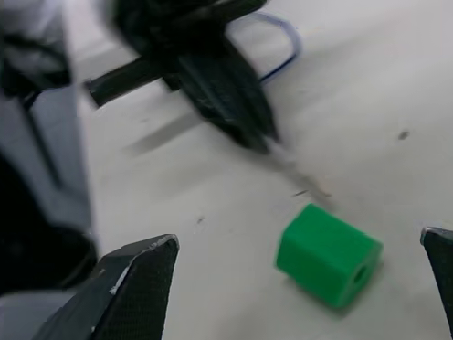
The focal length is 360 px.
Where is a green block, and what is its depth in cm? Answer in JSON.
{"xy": [331, 258], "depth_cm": 11.9}
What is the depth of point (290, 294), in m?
0.139
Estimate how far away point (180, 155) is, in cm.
20.2
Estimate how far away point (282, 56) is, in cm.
23.5
